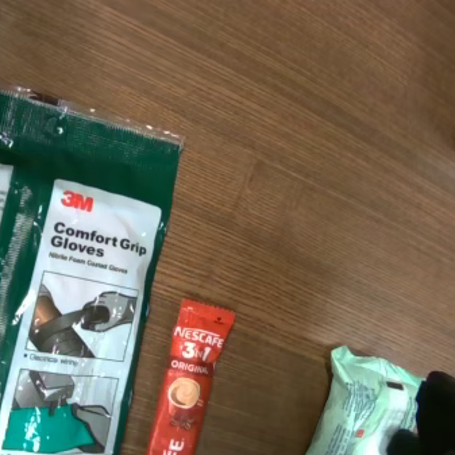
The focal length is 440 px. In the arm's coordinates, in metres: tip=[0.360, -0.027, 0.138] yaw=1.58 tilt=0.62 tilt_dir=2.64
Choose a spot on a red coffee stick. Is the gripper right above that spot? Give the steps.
Red coffee stick: pixel (203, 324)
Spot straight below the gripper: (102, 329)
Gap right in the image ≈ 0.056 m
Gap up in the image ≈ 0.000 m
Image right, in the arm's axes = (cos(yaw), sin(yaw)) = (cos(1.58), sin(1.58)) = (-0.009, 1.000)
Image up, in the arm's axes = (-sin(yaw), cos(yaw)) = (-1.000, -0.009)
Move = gap right × image right + gap up × image up = 0.056 × (-0.009, 1.000) + 0.000 × (-1.000, -0.009) = (-0.001, 0.056) m
New position = tip + move = (0.360, -0.027) + (-0.001, 0.056) = (0.359, 0.029) m
Distance to move = √((-0.001)² + 0.056²) = 0.056 m
Lined up (within 0.02 m)? 0.056 ≥ 0.02, so no
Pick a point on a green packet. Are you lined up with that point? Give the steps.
Green packet: pixel (20, 218)
Spot straight below the gripper: (102, 329)
Gap right in the image ≈ -0.042 m
Gap up in the image ≈ 0.054 m
Image right, in the arm's axes = (cos(yaw), sin(yaw)) = (cos(1.58), sin(1.58)) = (-0.009, 1.000)
Image up, in the arm's axes = (-sin(yaw), cos(yaw)) = (-1.000, -0.009)
Move = gap right × image right + gap up × image up = -0.042 × (-0.009, 1.000) + 0.054 × (-1.000, -0.009) = (-0.054, -0.042) m
New position = tip + move = (0.360, -0.027) + (-0.054, -0.042) = (0.306, -0.069) m
Distance to move = √((-0.054)² + (-0.042)²) = 0.068 m
Lined up (within 0.02 m)? 0.068 ≥ 0.02, so no
